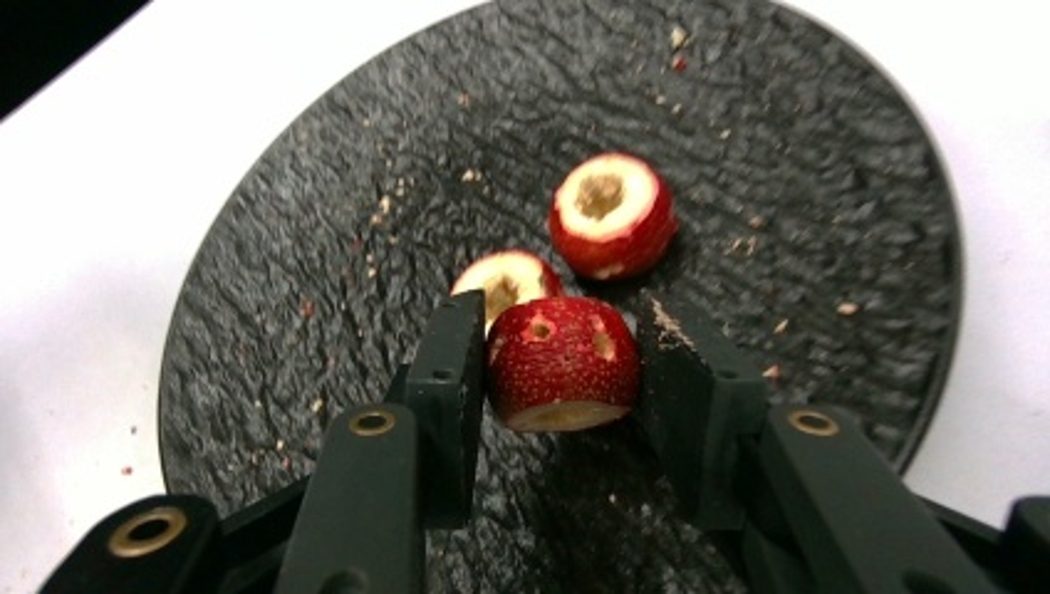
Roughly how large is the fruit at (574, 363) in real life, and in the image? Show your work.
Actual size ≈ 2.6 cm
Edges: (489, 363), (637, 363)
Apparent size = 637 - 489 = 148 px
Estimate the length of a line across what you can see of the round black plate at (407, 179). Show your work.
Actual size ≈ 20.7 cm
Edges: (194, 269), (952, 217)
Apparent size = sqrt((952 - 194)^2 + (269 - 217)^2) = 760 px
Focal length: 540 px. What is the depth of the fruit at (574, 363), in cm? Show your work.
Depth = focal length * actual size / apparent size = 540 * 2.6 / 148 = 9.5 cm
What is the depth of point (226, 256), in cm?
18.0
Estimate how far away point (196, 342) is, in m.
0.164
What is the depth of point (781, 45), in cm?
14.1
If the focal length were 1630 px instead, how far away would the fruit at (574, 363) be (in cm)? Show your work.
Depth = focal length * actual size / apparent size = 1630 * 2.6 / 148 = 28.6 cm
